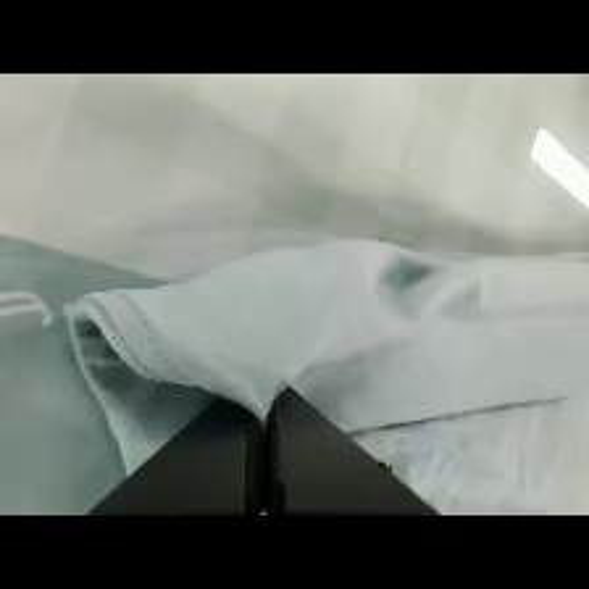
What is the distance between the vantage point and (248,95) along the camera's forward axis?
235 mm

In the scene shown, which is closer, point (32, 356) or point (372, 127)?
point (32, 356)

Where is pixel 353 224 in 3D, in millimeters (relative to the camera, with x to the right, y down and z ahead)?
(36, -36, 285)

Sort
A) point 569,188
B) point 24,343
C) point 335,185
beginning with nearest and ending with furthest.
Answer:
point 24,343
point 335,185
point 569,188

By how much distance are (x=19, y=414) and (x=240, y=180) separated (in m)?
0.113

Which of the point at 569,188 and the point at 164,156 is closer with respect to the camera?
the point at 164,156

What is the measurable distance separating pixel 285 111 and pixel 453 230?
0.134m

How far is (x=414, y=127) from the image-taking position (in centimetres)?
30.2

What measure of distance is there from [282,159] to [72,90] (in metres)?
0.088

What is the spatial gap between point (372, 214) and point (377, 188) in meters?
0.012

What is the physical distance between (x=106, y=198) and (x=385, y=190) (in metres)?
0.141

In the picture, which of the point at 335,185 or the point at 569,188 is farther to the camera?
the point at 569,188

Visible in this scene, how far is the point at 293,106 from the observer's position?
0.250 meters

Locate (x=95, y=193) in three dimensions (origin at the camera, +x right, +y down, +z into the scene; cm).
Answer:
(-5.7, -3.6, 20.1)

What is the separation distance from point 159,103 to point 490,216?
0.723 ft

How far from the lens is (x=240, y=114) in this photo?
0.234 meters

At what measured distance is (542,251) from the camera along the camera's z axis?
410 millimetres

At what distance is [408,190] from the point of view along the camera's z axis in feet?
1.008

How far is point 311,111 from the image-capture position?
0.257 meters

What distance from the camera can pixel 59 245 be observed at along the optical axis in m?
0.195

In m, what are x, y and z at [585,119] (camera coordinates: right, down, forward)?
(0.205, -0.122, 0.417)

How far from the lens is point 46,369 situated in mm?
194

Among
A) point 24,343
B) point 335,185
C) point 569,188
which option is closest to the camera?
point 24,343
